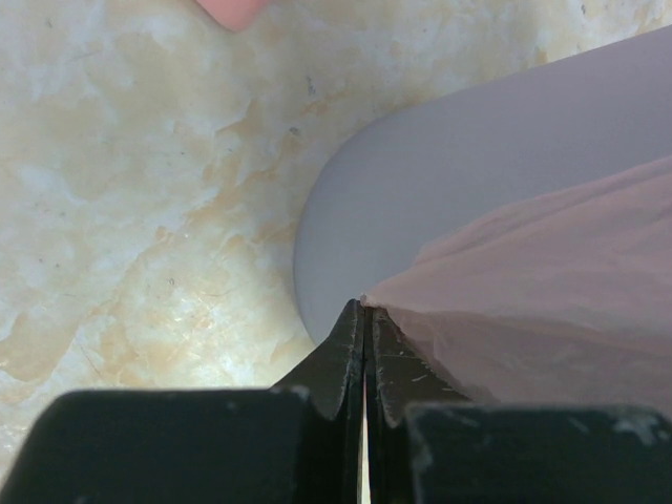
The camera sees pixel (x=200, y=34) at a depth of 22.2 cm.
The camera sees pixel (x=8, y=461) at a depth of 22.4 cm.
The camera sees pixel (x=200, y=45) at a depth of 22.3 cm.
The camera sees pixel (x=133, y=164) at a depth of 22.1 cm.
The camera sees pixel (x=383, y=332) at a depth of 11.7 cm.
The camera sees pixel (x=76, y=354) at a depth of 22.7 cm.
